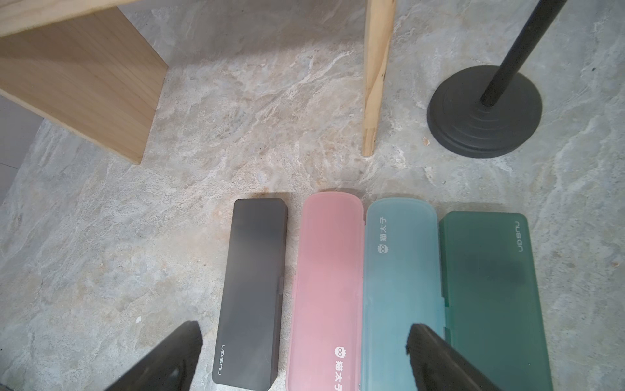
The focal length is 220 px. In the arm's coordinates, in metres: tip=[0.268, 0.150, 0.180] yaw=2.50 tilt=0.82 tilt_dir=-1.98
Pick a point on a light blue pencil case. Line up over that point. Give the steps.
Light blue pencil case: pixel (402, 299)
Spot straight below the gripper: (339, 306)
Error right in the image ≈ 0.065 m
Error up in the image ≈ 0.007 m
Image right, in the arm's axes = (cos(yaw), sin(yaw)) = (cos(2.50), sin(2.50)) = (-0.801, 0.598)
Image up, in the arm's axes = (-sin(yaw), cos(yaw)) = (-0.598, -0.801)
Move = error right · image right + error up · image up = 0.065 · (-0.801, 0.598) + 0.007 · (-0.598, -0.801) = (-0.056, 0.033) m
New position = tip + move = (0.268, 0.150) + (-0.056, 0.033) = (0.212, 0.183) m
Distance to move = √((-0.056)² + 0.033²) = 0.065 m
Lined up already (within 0.02 m)? 0.065 ≥ 0.02, so no
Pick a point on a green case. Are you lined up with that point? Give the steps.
Green case: pixel (493, 315)
Spot straight below the gripper: (339, 306)
Error right in the image ≈ 0.141 m
Error up in the image ≈ -0.005 m
Image right, in the arm's axes = (cos(yaw), sin(yaw)) = (cos(2.50), sin(2.50)) = (-0.801, 0.598)
Image up, in the arm's axes = (-sin(yaw), cos(yaw)) = (-0.598, -0.801)
Move = error right · image right + error up · image up = 0.141 · (-0.801, 0.598) + (-0.005) · (-0.598, -0.801) = (-0.110, 0.088) m
New position = tip + move = (0.268, 0.150) + (-0.110, 0.088) = (0.158, 0.238) m
Distance to move = √((-0.110)² + 0.088²) = 0.141 m
Lined up (within 0.02 m)? 0.141 ≥ 0.02, so no
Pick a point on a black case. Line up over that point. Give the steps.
Black case: pixel (250, 315)
Spot straight below the gripper: (339, 306)
Error right in the image ≈ -0.101 m
Error up in the image ≈ -0.010 m
Image right, in the arm's axes = (cos(yaw), sin(yaw)) = (cos(2.50), sin(2.50)) = (-0.801, 0.598)
Image up, in the arm's axes = (-sin(yaw), cos(yaw)) = (-0.598, -0.801)
Move = error right · image right + error up · image up = -0.101 · (-0.801, 0.598) + (-0.010) · (-0.598, -0.801) = (0.087, -0.052) m
New position = tip + move = (0.268, 0.150) + (0.087, -0.052) = (0.355, 0.098) m
Distance to move = √(0.087² + (-0.052)²) = 0.101 m
Lined up already (within 0.02 m)? 0.101 ≥ 0.02, so no
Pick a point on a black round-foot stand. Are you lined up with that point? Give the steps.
Black round-foot stand: pixel (478, 131)
Spot straight below the gripper: (339, 306)
Error right in the image ≈ 0.167 m
Error up in the image ≈ 0.176 m
Image right, in the arm's axes = (cos(yaw), sin(yaw)) = (cos(2.50), sin(2.50)) = (-0.801, 0.598)
Image up, in the arm's axes = (-sin(yaw), cos(yaw)) = (-0.598, -0.801)
Move = error right · image right + error up · image up = 0.167 · (-0.801, 0.598) + 0.176 · (-0.598, -0.801) = (-0.239, -0.041) m
New position = tip + move = (0.268, 0.150) + (-0.239, -0.041) = (0.029, 0.109) m
Distance to move = √((-0.239)² + (-0.041)²) = 0.242 m
Lined up (within 0.02 m)? 0.242 ≥ 0.02, so no
